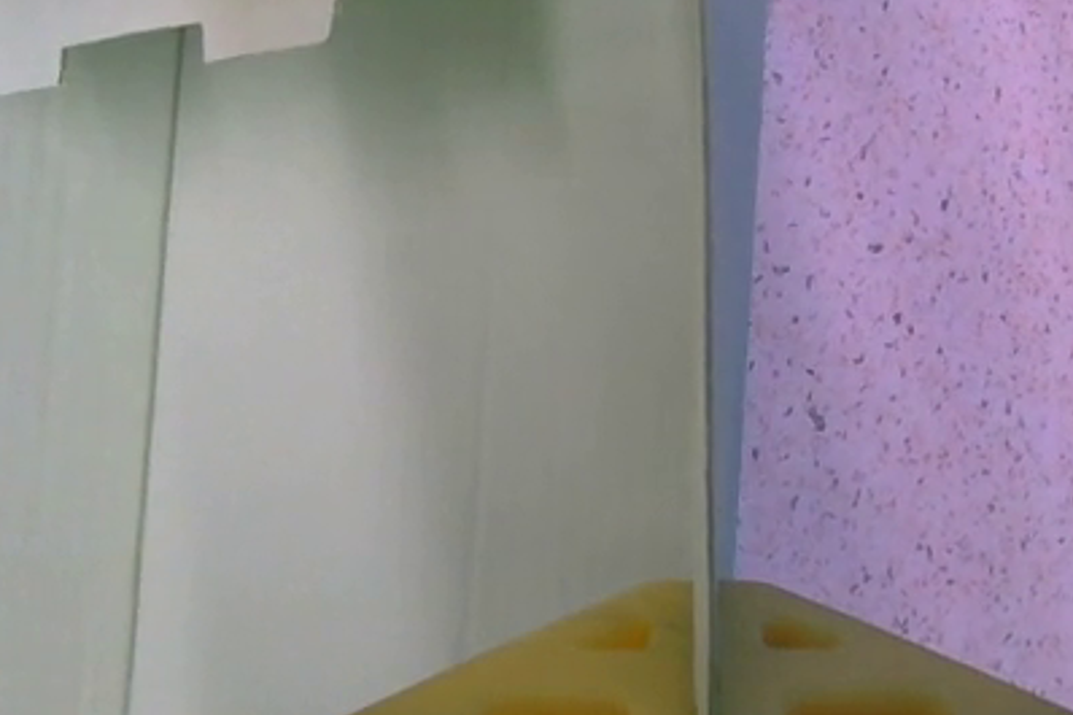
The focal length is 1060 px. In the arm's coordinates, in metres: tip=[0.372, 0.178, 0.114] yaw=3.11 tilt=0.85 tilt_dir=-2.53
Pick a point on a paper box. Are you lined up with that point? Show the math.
Paper box: pixel (265, 381)
Going straight down, the gripper lands at: (428, 528)
Gap right in the image: about -0.011 m
Gap up in the image: about 0.017 m
Image right, in the arm's axes = (cos(yaw), sin(yaw)) = (cos(3.11), sin(3.11)) = (-1.000, 0.032)
Image up, in the arm's axes = (-sin(yaw), cos(yaw)) = (-0.032, -1.000)
Move = gap right * image right + gap up * image up = -0.011 * (-1.000, 0.032) + 0.017 * (-0.032, -1.000) = (0.010, -0.017) m
Target = tip + move = (0.372, 0.178) + (0.010, -0.017) = (0.382, 0.161) m
Length of the move = sqrt(0.010^2 + (-0.017)^2) = 0.01972 m
Lined up (within 0.02 m)? 0.01972 < 0.02, so yes
